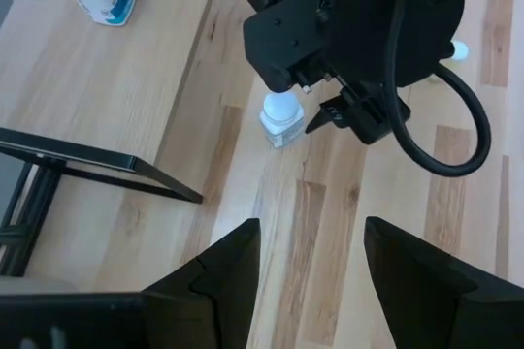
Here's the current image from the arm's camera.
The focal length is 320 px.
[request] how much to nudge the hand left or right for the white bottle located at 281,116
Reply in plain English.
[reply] With respect to the gripper tips, the lateral displacement of the white bottle located at 281,116 is 0.013 m left.
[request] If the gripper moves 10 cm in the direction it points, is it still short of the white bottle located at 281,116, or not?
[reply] yep
